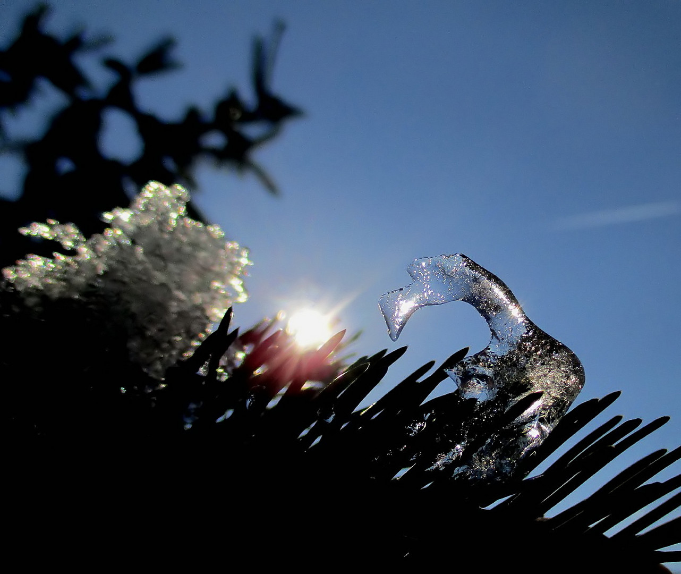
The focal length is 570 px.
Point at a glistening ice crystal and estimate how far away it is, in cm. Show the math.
Pixel: (494, 364)
Edges: (441, 255), (535, 450)
Size in pixels = √((535 − 441)² + (450 − 255)²) = 216 px
Actual size ≈ 3.8 cm
Depth = focal length × actual size ÷ size in pixels = 570 × 3.8 ÷ 216 = 10.0 cm
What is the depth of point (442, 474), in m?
0.089
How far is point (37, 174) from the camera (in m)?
0.110
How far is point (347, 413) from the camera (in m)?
0.089
